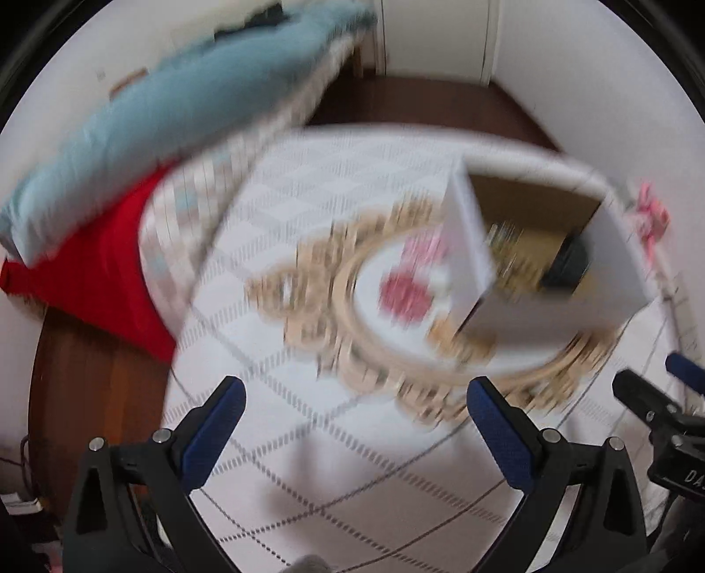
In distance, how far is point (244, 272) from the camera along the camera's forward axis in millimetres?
237

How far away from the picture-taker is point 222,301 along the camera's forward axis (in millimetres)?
224

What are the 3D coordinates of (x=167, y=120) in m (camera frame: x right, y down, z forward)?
(-0.238, -0.227, 0.224)

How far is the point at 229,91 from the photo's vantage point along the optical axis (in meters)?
0.277

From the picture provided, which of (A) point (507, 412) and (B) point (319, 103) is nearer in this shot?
(A) point (507, 412)

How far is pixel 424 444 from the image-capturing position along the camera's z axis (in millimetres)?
162

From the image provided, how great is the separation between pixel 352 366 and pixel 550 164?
1.334 feet

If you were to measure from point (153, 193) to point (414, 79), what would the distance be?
2069mm

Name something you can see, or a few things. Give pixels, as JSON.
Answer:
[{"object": "red cloth", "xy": [102, 282]}]

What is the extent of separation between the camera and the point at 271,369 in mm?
194

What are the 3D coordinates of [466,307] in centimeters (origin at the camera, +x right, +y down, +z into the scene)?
(7.2, 0.5, 16.5)

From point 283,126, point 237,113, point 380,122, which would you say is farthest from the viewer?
point 380,122

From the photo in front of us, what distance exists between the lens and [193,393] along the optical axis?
18.7 centimetres

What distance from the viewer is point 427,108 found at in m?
1.226

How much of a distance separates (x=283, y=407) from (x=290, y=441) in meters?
0.025

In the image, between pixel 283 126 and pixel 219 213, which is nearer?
pixel 219 213

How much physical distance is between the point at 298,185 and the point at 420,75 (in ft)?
7.093

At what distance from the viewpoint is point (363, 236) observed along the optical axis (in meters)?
0.245
